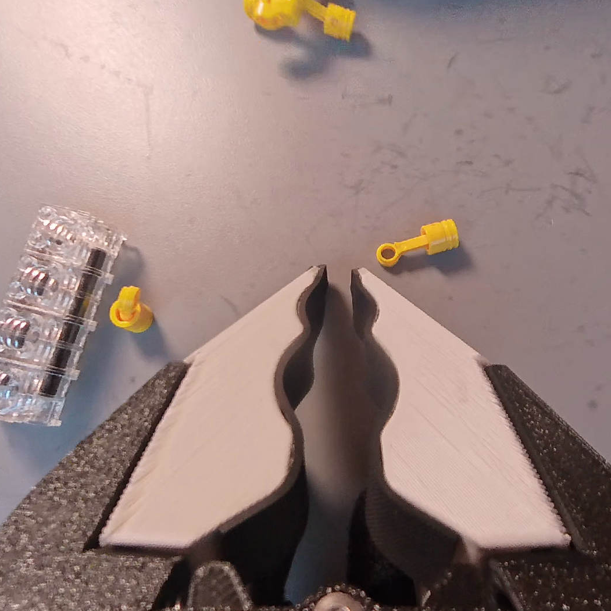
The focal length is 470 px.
Quick one: depth of pixel (403, 142), in centimetres?
It's roughly 16.6 centimeters from the lens.

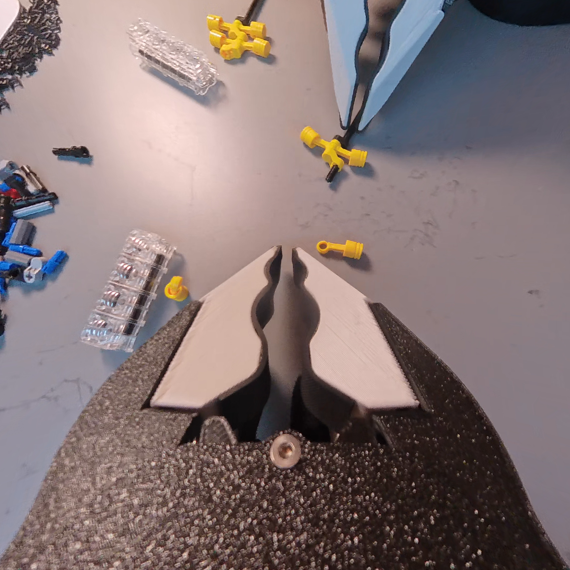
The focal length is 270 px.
Quick one: depth of the loose yellow piston at (343, 248), in centimetres?
It's roughly 15.5 centimeters from the lens.

